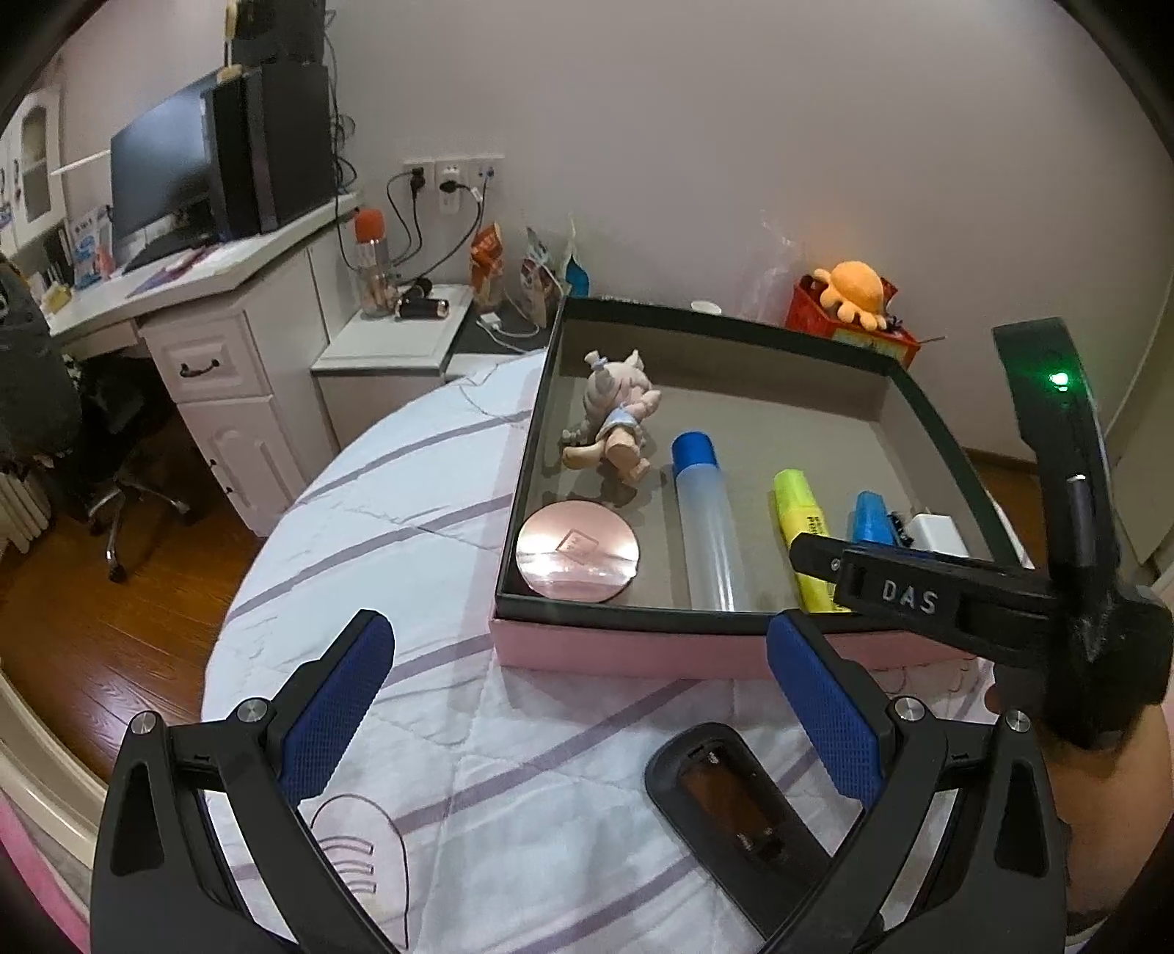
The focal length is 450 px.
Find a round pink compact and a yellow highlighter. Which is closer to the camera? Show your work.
Round pink compact: at (577, 551), depth: about 16.0 cm
Yellow highlighter: at (800, 514), depth: about 22.2 cm
Depths: 16.0 < 22.2
Answer: round pink compact
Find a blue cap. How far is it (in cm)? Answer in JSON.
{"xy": [690, 448], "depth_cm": 24.0}
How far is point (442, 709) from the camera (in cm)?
16.0
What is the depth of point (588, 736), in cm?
15.9
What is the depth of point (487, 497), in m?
0.24
